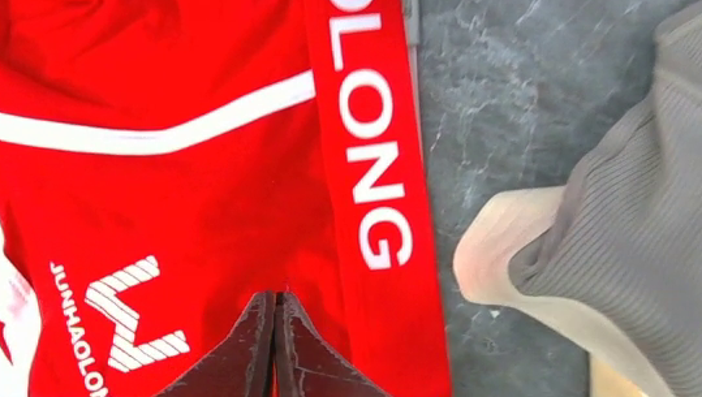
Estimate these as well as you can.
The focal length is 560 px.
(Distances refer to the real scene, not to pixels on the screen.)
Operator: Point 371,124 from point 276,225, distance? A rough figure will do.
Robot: It comes to 5 centimetres.
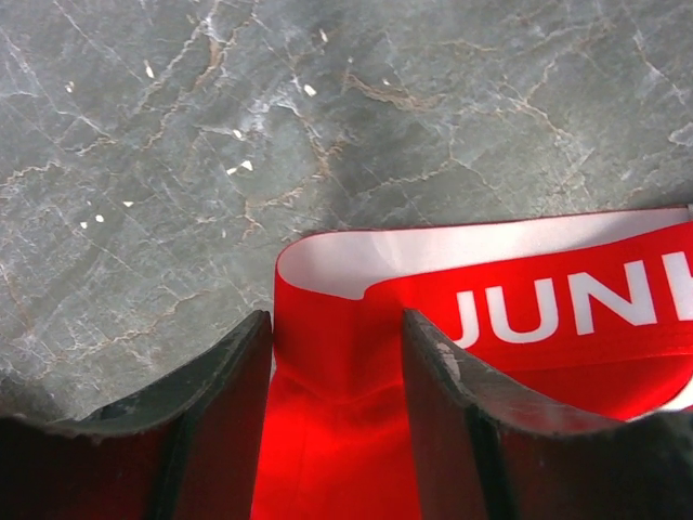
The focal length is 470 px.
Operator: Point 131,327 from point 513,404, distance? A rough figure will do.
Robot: It comes to 15 centimetres.
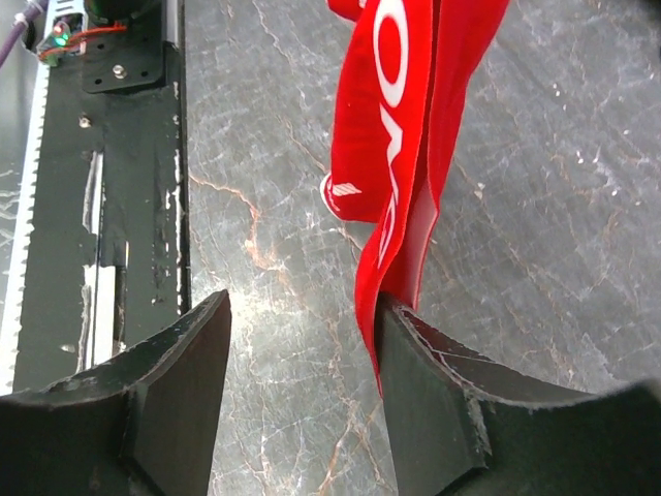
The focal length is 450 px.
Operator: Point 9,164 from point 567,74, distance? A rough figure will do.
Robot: It comes to 45 centimetres.
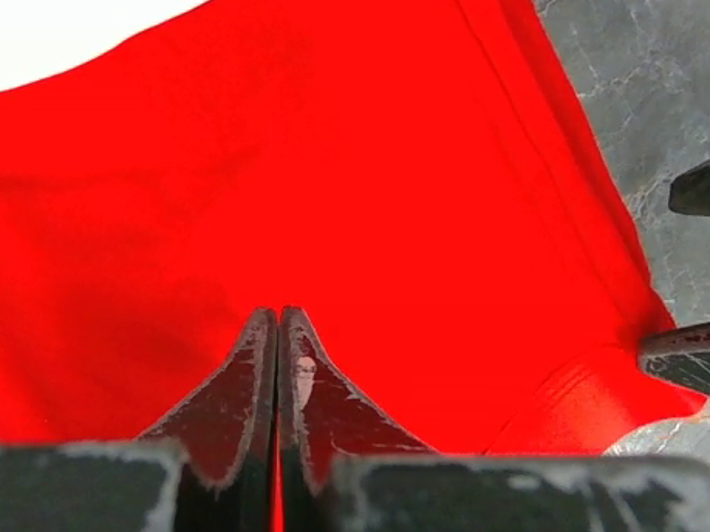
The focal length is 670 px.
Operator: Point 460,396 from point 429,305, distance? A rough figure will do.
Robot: It comes to 3 centimetres.
